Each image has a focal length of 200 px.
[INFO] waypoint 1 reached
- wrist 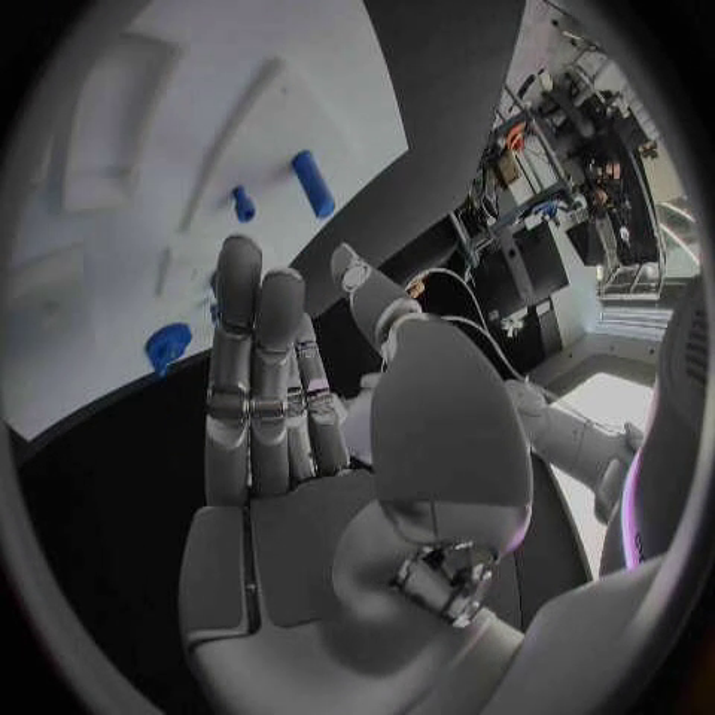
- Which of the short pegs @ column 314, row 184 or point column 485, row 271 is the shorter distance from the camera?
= short pegs @ column 314, row 184
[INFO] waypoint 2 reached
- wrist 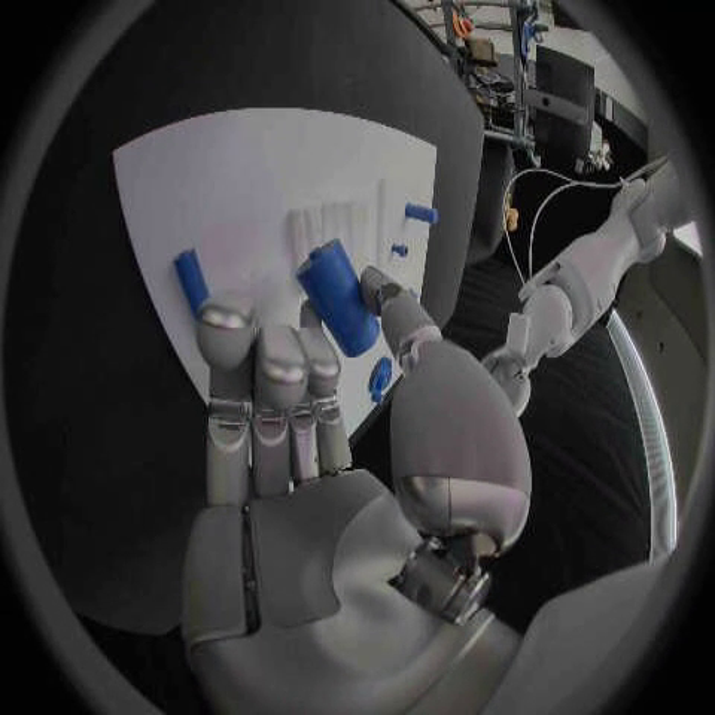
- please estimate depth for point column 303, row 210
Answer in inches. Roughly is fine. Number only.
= 5
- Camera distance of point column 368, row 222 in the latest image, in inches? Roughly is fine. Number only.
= 8
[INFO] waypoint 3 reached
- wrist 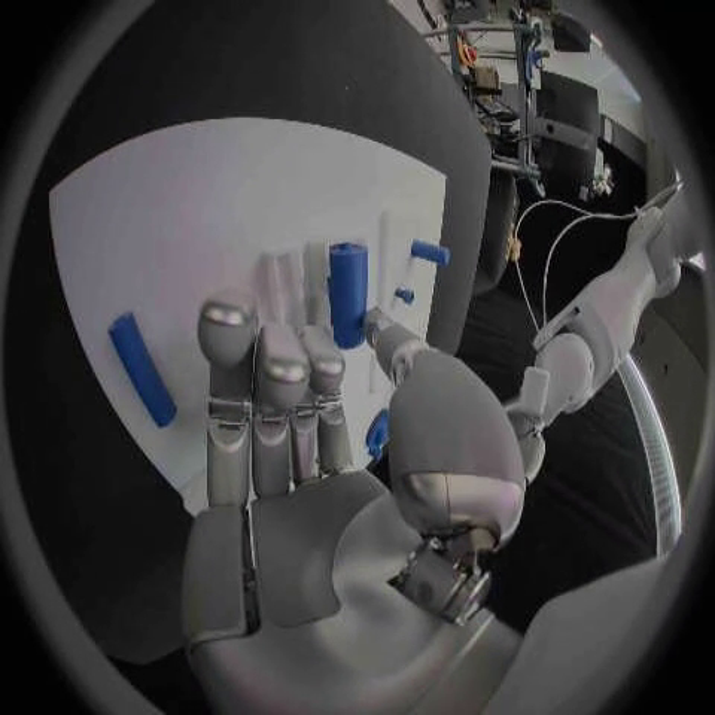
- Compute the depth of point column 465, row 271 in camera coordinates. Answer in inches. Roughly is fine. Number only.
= 18
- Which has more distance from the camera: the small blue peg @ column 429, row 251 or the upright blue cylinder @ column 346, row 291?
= small blue peg
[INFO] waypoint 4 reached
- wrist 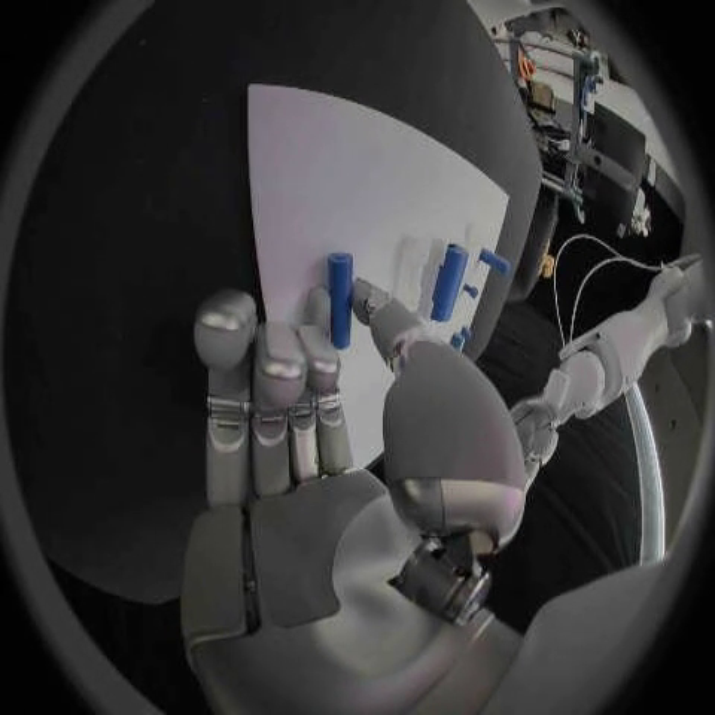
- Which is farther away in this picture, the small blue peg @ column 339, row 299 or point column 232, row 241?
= small blue peg @ column 339, row 299
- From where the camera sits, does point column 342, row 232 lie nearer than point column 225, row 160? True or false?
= false
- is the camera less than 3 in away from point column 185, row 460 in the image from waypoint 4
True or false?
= false
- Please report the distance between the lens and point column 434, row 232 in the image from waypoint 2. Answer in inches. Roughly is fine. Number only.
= 13
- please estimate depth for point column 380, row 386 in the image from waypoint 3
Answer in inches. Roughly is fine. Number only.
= 11
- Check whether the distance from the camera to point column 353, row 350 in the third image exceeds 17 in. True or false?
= false
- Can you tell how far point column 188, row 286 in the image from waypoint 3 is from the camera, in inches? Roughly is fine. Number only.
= 3
